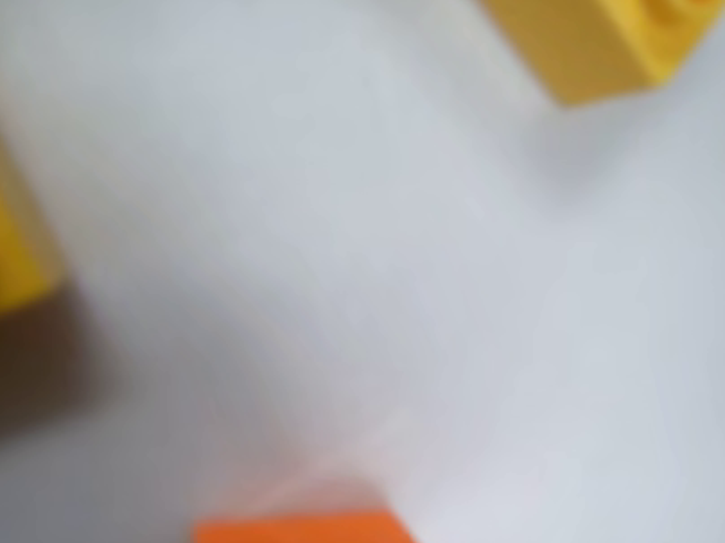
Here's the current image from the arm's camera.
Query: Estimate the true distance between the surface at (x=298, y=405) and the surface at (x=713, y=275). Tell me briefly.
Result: Roughly 5.2 centimetres.
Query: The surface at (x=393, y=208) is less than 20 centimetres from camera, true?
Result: Yes
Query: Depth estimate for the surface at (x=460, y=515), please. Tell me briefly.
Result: About 16.1 centimetres.
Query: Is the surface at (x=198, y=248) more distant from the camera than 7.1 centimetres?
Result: Yes
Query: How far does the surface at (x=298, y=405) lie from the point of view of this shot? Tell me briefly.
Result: Roughly 14.5 centimetres.
